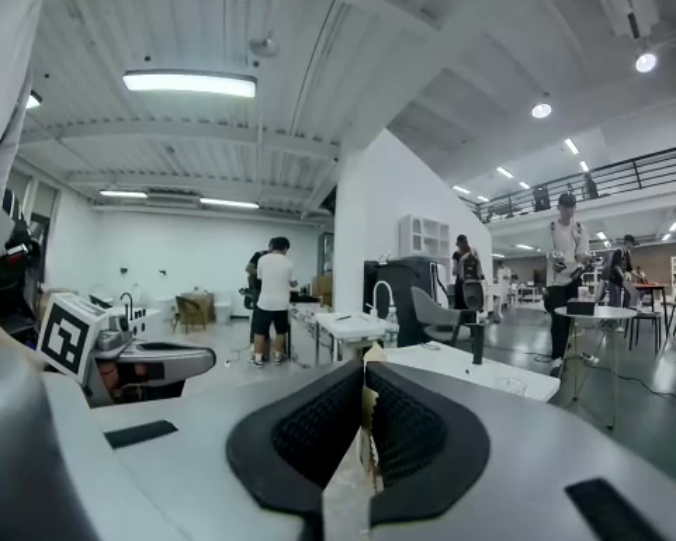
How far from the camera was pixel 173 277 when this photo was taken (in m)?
4.378

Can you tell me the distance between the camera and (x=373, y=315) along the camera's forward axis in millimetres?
1703

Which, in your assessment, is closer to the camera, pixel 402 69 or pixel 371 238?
pixel 402 69

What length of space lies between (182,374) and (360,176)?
2357 millimetres

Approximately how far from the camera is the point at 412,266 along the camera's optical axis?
1.826 metres

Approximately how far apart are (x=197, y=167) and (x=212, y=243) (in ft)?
6.382

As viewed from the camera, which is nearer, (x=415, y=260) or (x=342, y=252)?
(x=415, y=260)

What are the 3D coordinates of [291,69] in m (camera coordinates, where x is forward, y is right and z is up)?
(1.377, -0.449, 1.690)

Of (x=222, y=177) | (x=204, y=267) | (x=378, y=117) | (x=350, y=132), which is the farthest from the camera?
(x=204, y=267)

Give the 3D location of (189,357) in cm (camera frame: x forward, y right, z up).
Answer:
(20.9, -16.7, -9.8)

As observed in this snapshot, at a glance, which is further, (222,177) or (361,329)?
(222,177)

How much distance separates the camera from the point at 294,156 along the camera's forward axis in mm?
2897

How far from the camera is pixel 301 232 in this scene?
206.29 inches

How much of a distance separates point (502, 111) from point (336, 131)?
563.0 cm

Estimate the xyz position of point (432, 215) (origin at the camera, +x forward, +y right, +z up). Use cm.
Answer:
(351.4, 169.0, 98.7)

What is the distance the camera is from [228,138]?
2.121 m

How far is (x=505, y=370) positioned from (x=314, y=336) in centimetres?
185.3

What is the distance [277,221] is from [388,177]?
9.716ft

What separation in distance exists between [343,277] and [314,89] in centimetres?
188.1

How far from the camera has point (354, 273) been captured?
217.3 cm

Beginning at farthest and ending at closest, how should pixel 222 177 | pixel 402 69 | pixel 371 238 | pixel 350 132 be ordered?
1. pixel 222 177
2. pixel 371 238
3. pixel 350 132
4. pixel 402 69

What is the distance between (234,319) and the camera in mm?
4847

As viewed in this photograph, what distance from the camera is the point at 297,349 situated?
2.231 metres
